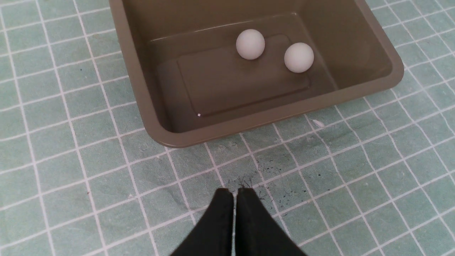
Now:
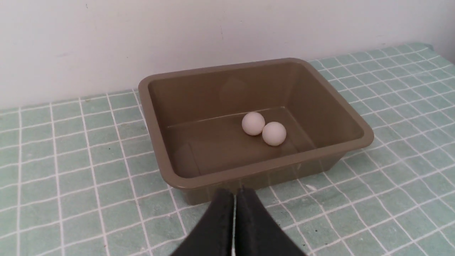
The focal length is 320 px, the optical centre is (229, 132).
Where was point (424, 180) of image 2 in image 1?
[444, 115]
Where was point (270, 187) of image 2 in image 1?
[273, 124]
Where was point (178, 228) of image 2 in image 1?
[169, 172]
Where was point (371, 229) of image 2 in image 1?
[378, 172]
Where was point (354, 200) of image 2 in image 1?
[365, 140]
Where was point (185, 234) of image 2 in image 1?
[176, 179]
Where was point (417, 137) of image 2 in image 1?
[445, 59]
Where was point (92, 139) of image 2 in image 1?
[59, 57]
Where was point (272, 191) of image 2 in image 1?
[274, 128]
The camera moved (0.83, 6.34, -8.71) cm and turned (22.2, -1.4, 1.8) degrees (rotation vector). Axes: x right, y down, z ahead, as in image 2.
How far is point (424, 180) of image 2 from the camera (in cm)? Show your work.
Match in image 1: (444, 115)
Lens distortion: small
With the camera's turn undone = (444, 115) rotated by (-22.2, 1.4, -1.8) degrees = (469, 236)
Disparity in y = 236 − 180 = 56 px
Pixels from centre = 236 − 132 = 104 px
Depth = (focal length × move down − pixels from centre × move ahead) ÷ disparity = (320 × 6.34 − 104 × (-8.71)) ÷ 56 = (2028.8 − (-905.84)) ÷ 56 = 2934.64 ÷ 56 = 52.4 cm
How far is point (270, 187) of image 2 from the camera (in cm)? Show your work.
Match in image 1: (273, 124)
Lens distortion: small
With the camera's turn undone = (273, 124) rotated by (-22.2, 1.4, -1.8) degrees = (286, 252)
Disparity in y = 252 − 187 = 65 px
Pixels from centre = 252 − 132 = 120 px
Depth = (focal length × move down − pixels from centre × move ahead) ÷ disparity = (320 × 6.34 − 120 × (-8.71)) ÷ 65 = (2028.8 − (-1045.2)) ÷ 65 = 3074 ÷ 65 = 47.3 cm
